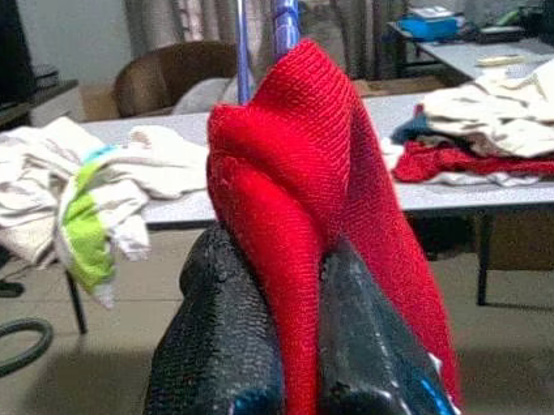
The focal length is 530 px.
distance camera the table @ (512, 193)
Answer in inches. 32.2 inches.
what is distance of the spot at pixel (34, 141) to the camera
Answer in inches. 37.1 inches.
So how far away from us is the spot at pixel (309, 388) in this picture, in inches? 2.5 inches.
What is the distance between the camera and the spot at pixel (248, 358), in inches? 2.3 inches.
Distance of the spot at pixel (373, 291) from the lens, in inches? 2.7 inches.
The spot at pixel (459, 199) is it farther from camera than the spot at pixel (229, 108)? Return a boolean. True
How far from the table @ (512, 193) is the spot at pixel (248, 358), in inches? 33.1 inches.
